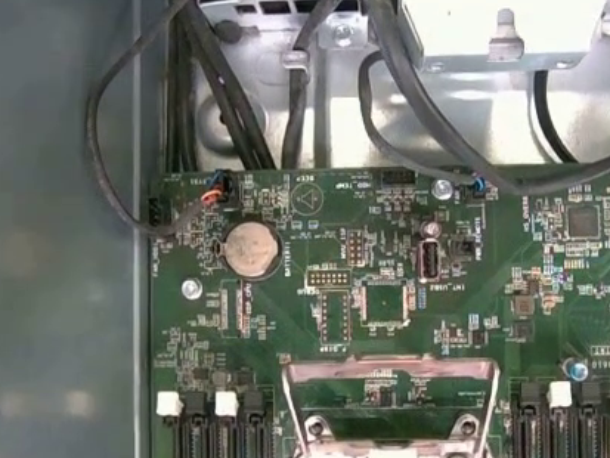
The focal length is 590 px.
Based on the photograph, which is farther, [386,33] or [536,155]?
[536,155]

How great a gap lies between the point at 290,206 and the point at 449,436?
0.103 meters

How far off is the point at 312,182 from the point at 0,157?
10.6 cm

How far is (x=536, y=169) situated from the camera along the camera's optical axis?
0.693 ft

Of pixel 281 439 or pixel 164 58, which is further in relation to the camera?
pixel 164 58

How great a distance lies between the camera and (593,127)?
0.223 m

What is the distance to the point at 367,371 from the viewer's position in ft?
0.673

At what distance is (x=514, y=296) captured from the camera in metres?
0.207

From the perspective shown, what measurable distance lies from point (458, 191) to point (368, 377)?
76 mm

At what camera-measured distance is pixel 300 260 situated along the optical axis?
220 millimetres

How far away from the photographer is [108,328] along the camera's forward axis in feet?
0.657

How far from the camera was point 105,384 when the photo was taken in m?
0.196

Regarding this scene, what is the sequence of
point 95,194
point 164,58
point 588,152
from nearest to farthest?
1. point 95,194
2. point 588,152
3. point 164,58

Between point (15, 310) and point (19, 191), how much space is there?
0.099ft

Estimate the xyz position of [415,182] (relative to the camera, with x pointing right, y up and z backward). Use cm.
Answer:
(4.1, 1.7, -21.4)

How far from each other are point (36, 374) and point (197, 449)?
0.256 ft

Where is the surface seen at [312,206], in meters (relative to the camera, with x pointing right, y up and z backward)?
(0.003, 0.008, -0.222)

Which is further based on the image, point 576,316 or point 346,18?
point 346,18

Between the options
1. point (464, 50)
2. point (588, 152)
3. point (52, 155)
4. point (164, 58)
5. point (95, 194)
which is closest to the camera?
point (464, 50)

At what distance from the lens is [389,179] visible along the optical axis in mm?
214

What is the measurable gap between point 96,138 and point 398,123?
0.111m

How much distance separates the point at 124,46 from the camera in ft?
0.722

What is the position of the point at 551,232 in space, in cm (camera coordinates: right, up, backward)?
(9.1, -0.1, -20.8)
